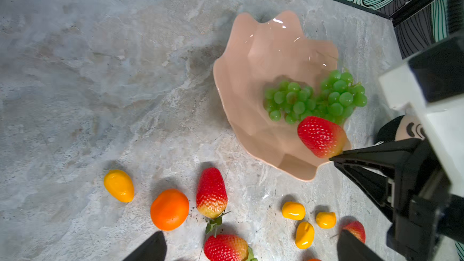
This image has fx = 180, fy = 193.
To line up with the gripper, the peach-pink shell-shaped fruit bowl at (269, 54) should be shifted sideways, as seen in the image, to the left.
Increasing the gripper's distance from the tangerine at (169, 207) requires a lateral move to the right.
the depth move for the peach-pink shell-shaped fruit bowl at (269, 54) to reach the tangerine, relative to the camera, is closer
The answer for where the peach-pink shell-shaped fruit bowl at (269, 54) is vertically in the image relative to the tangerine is up.
